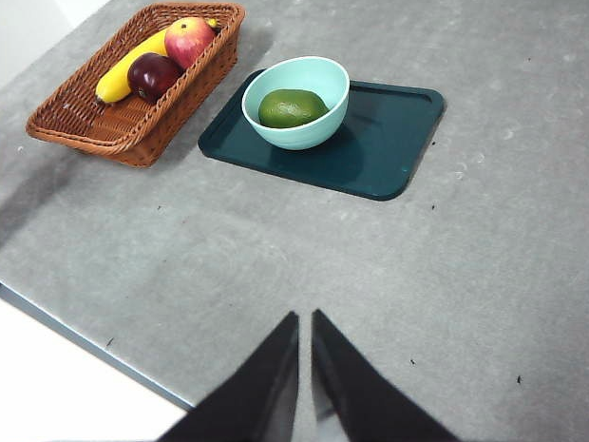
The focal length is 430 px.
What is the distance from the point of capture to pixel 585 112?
42.9 centimetres

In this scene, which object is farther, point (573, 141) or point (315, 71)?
point (315, 71)

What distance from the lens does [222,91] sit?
601 mm

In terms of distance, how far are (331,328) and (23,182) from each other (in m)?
0.61

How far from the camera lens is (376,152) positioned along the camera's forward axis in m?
0.46

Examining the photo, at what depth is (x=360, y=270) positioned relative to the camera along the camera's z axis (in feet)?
1.27

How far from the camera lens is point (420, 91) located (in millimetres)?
493

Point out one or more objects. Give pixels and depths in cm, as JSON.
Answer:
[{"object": "tray", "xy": [390, 157], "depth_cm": 45.1}, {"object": "bowl", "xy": [297, 128], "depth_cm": 43.2}, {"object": "worktop", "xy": [305, 252], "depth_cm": 41.1}]

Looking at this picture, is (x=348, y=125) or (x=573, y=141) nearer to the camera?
(x=573, y=141)

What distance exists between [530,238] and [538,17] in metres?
0.33

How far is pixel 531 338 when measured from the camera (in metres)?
0.32

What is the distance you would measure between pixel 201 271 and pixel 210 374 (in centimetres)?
10.5

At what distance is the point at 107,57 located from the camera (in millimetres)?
628

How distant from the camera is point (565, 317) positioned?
32.1cm

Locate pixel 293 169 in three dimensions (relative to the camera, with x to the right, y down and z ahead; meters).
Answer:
(-0.002, -0.057, 0.478)

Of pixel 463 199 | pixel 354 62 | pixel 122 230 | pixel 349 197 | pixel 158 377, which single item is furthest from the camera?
pixel 354 62

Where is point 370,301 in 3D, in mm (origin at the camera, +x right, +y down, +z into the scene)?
(66, 69, 366)

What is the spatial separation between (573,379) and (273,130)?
0.33 m
